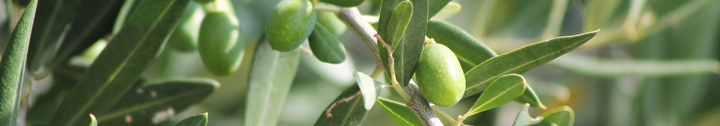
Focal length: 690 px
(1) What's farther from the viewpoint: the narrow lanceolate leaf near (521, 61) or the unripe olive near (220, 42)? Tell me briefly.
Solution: That would be the unripe olive.
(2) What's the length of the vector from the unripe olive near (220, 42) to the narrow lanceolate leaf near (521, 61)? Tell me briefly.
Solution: About 109 millimeters.
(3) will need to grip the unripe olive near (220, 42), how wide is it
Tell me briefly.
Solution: Probably around 16 millimeters.
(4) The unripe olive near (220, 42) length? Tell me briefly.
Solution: Estimated 23 millimeters.
